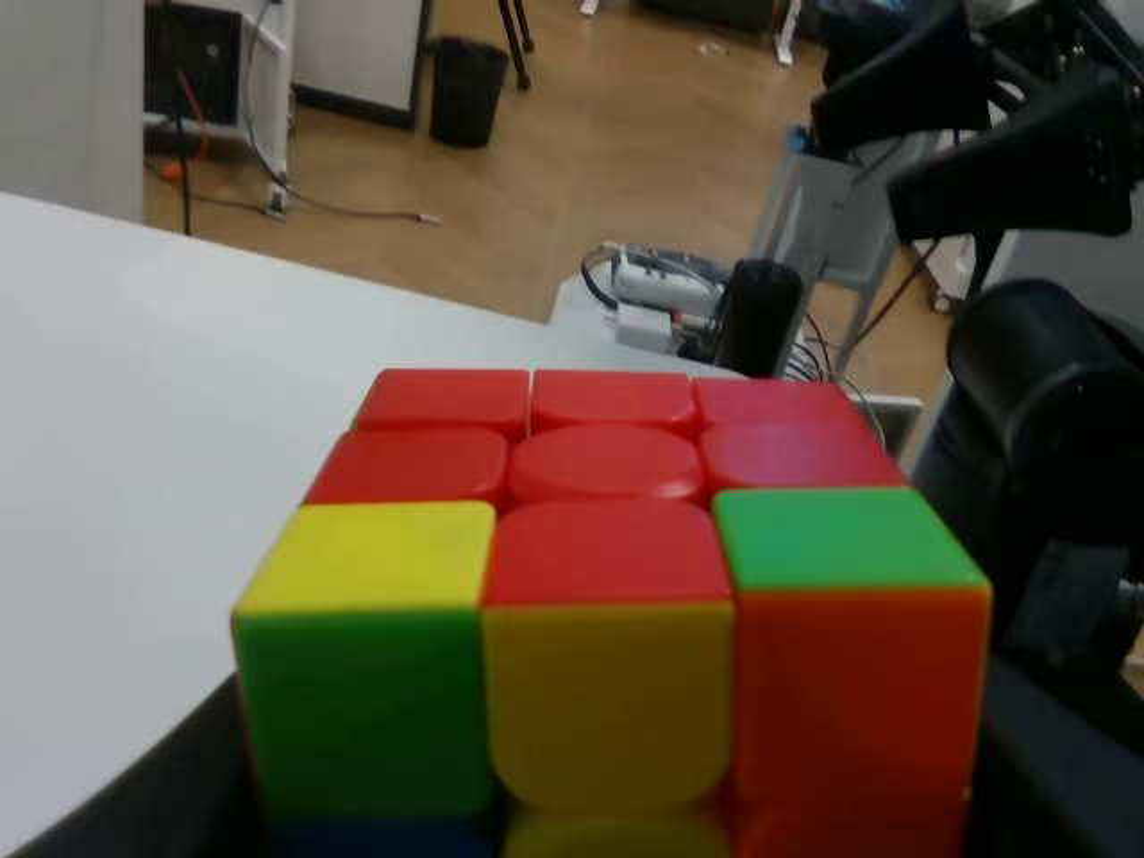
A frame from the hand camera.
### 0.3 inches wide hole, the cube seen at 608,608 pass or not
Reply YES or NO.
NO.

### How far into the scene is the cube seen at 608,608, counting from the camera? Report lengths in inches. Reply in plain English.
Somewhere near 3.0 inches.

